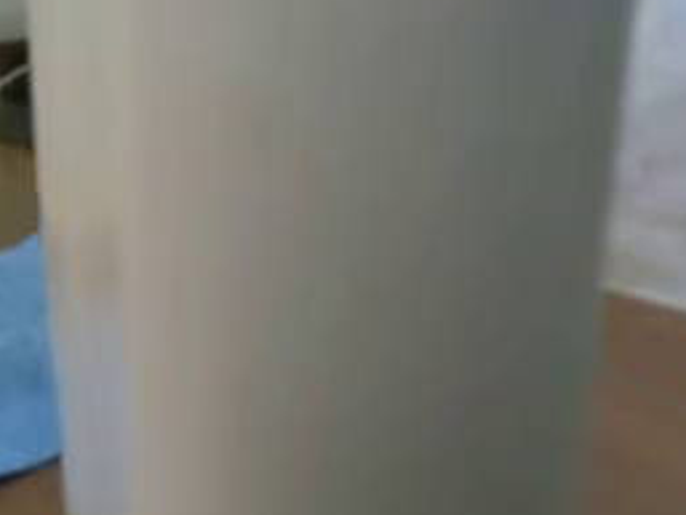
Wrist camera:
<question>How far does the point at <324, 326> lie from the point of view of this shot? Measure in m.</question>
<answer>about 0.053m</answer>
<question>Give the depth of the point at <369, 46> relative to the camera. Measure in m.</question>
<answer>about 0.050m</answer>
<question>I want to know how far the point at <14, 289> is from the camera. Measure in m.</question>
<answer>about 0.577m</answer>
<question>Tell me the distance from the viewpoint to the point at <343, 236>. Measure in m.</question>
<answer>about 0.052m</answer>
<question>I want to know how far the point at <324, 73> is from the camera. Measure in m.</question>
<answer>about 0.050m</answer>
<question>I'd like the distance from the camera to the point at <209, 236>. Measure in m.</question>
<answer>about 0.052m</answer>
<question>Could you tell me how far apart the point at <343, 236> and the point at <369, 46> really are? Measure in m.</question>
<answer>about 0.011m</answer>
